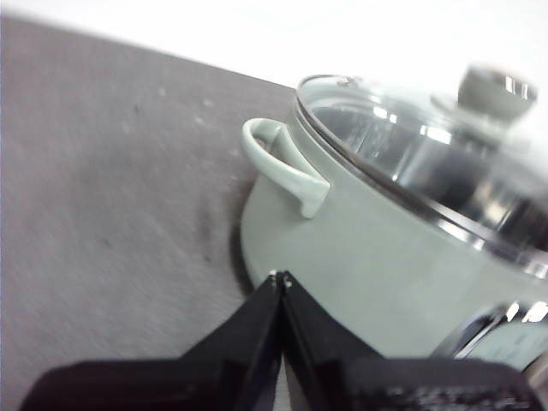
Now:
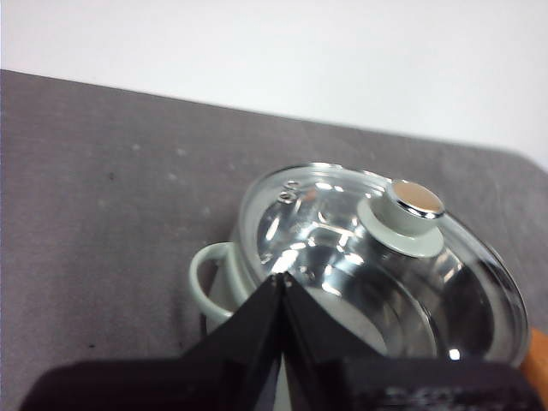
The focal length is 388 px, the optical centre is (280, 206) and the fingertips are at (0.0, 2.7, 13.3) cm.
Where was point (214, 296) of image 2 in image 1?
[251, 208]
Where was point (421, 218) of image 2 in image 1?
[515, 97]
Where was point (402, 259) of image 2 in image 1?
[489, 150]
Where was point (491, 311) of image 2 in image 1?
out of view
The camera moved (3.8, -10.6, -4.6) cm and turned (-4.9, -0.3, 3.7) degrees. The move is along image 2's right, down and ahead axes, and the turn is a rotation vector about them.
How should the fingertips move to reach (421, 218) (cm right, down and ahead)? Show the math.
Match in image 1: (515, 97)
Lens distortion: small
With the camera's turn undone = (515, 97) rotated by (4.9, 0.3, -3.7) degrees = (516, 44)
Shift in y = 44 - 218 = -174 px
Pixels from centre = 44 - 206 = -162 px
Depth = (focal length * move down - pixels from centre * move ahead) / shift = (388 * (-10.6) - (-162) * (-4.6)) / (-174) = (-4112.8 - 745.2) / (-174) = -4858 / (-174) = 27.9 cm
Right of the camera = (x - centre x) * depth / focal length = (421 - 280) * 27.9 / 388 = 10.1 cm
Down from the camera = (y - centre y) * depth / focal length = (218 - 206) * 27.9 / 388 = 0.9 cm
Offset = (right, down, depth) - fingertips = (10.1, 0.9, 27.9) - (0.0, 2.7, 13.3) = (10.1, -1.8, 14.6) cm
Would closing now pinch that exact spot? no
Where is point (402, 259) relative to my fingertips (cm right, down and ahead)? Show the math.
Match in image 1: (489, 150)
Lens distortion: small
With the camera's turn undone = (489, 150) rotated by (4.9, 0.3, -3.7) degrees = (490, 102)
Shift in y = 102 - 259 = -157 px
Pixels from centre = 102 - 206 = -104 px
Depth = (focal length * move down - pixels from centre * move ahead) / shift = (388 * (-10.6) - (-104) * (-4.6)) / (-157) = (-4112.8 - 478.4) / (-157) = -4591.2 / (-157) = 29.2 cm
Right of the camera = (x - centre x) * depth / focal length = (402 - 280) * 29.2 / 388 = 9.2 cm
Down from the camera = (y - centre y) * depth / focal length = (259 - 206) * 29.2 / 388 = 4.0 cm
Offset = (right, down, depth) - fingertips = (9.2, 4.0, 29.2) - (0.0, 2.7, 13.3) = (9.2, 1.3, 15.9) cm
Would closing now pinch that exact spot? no
